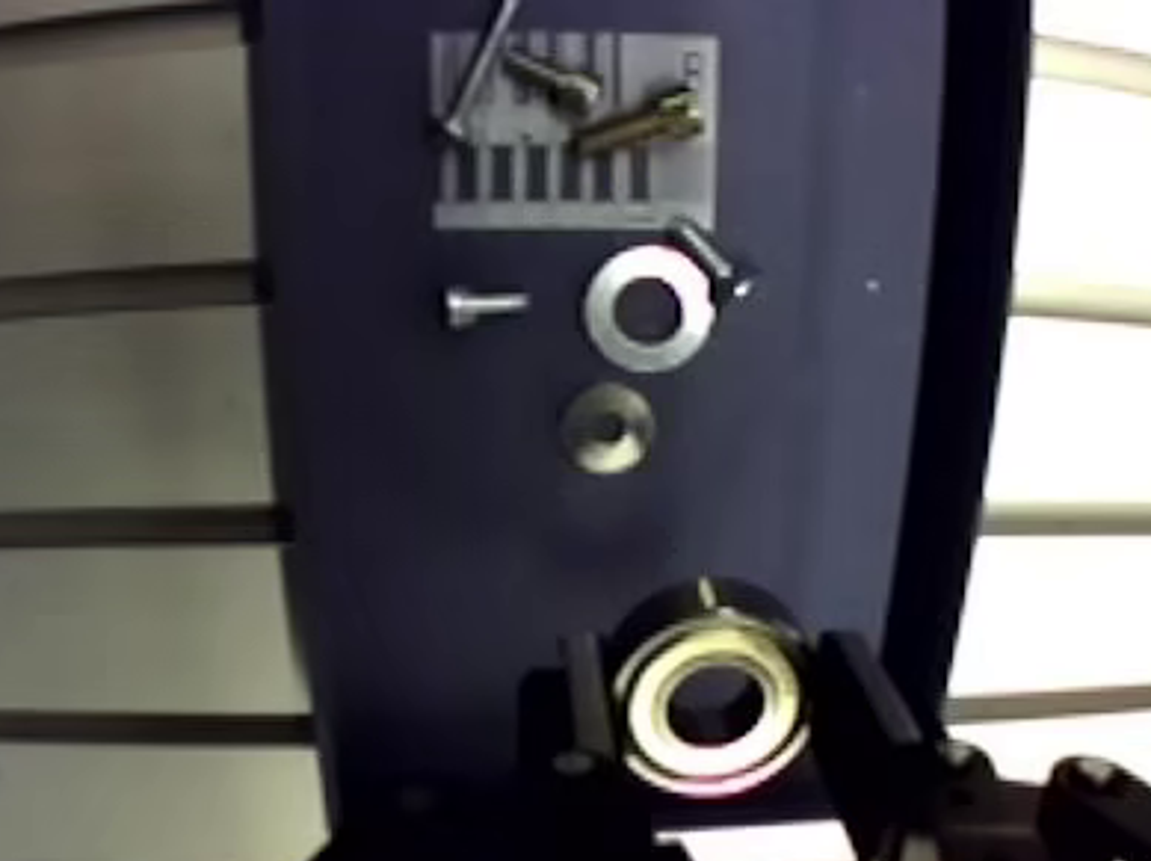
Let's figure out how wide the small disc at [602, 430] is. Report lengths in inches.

0.7 inches

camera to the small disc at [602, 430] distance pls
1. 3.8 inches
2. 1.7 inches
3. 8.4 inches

3.

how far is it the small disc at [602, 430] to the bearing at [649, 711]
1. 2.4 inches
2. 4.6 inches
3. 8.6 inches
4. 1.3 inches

1.

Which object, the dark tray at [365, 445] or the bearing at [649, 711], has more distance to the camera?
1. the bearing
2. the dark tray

2.

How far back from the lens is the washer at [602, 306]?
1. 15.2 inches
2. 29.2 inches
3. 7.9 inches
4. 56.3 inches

3.

